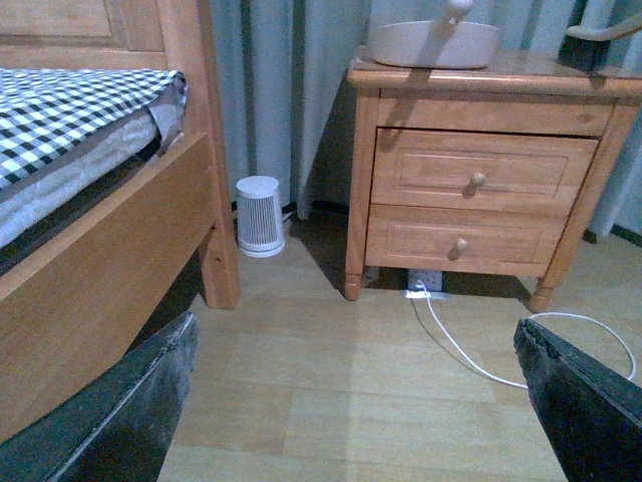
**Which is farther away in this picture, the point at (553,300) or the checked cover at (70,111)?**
The point at (553,300).

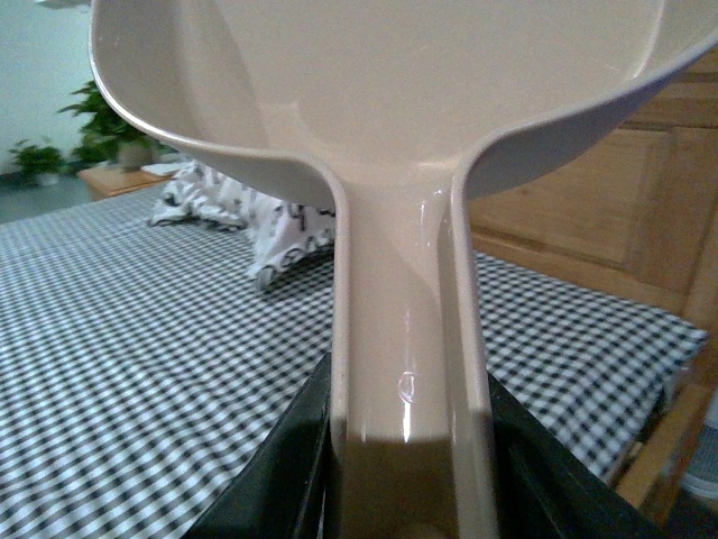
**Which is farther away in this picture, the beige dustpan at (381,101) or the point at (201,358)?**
The point at (201,358).

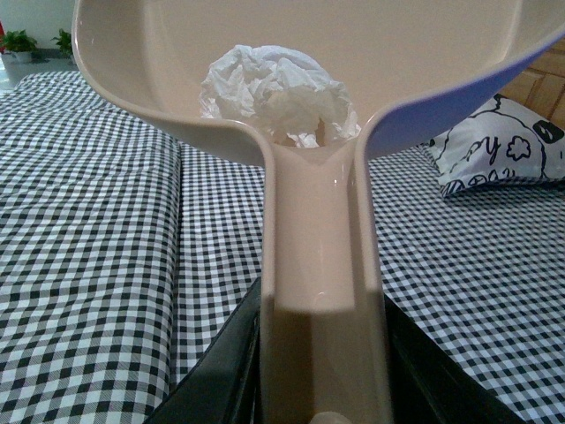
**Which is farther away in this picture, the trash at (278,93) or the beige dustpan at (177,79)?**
The beige dustpan.

